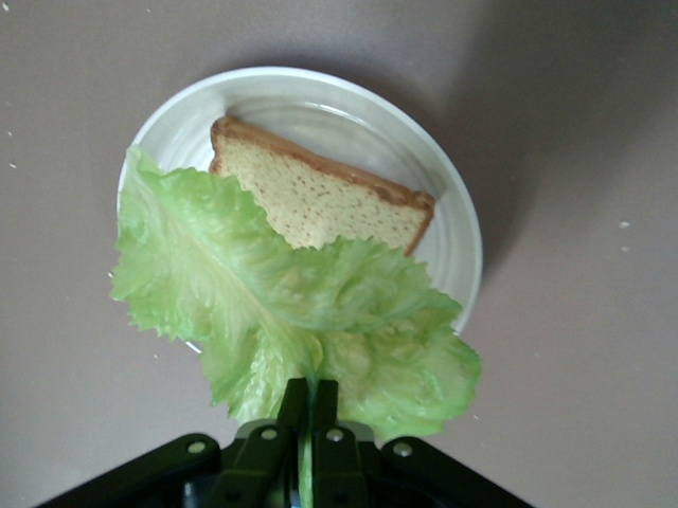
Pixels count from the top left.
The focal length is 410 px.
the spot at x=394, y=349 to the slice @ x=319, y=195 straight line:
9 centimetres
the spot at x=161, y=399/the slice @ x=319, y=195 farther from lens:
The spot at x=161, y=399
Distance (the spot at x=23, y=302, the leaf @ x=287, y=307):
30 centimetres
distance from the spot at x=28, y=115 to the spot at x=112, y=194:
6 centimetres
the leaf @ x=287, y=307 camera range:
15 centimetres
